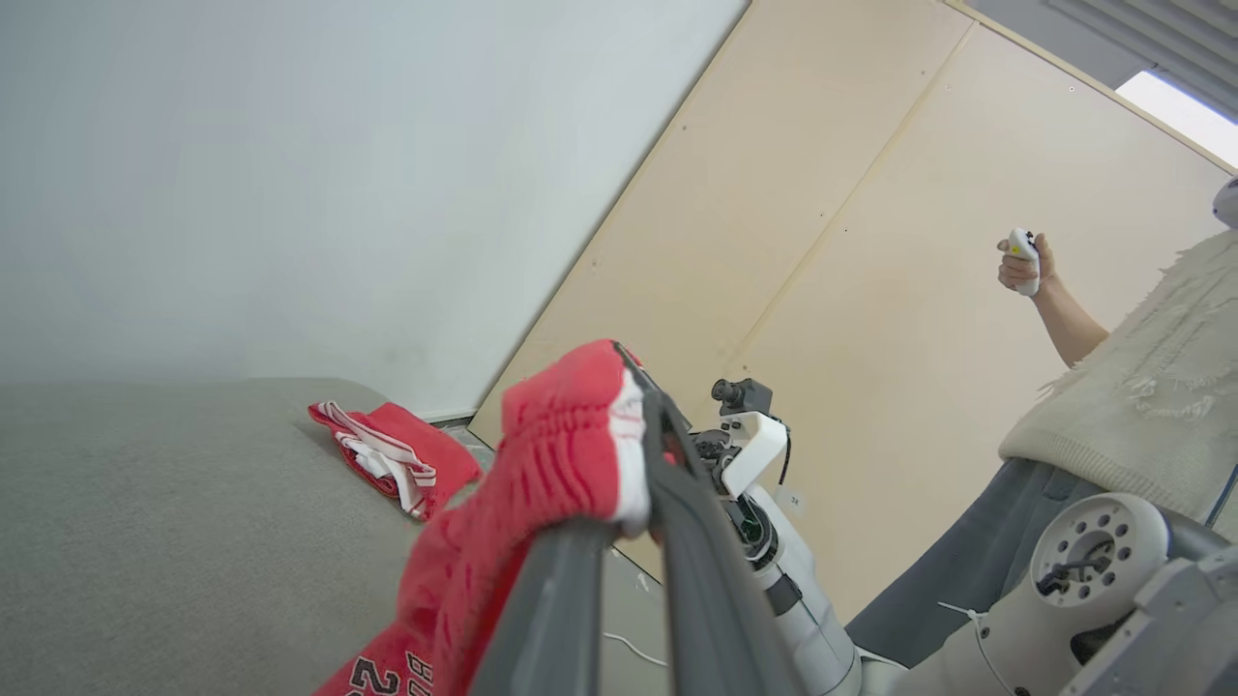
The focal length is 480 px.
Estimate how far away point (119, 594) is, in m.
0.28
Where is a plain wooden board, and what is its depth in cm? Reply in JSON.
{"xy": [810, 85], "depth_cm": 129.4}
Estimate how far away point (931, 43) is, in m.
1.20
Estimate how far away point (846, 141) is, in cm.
127.4
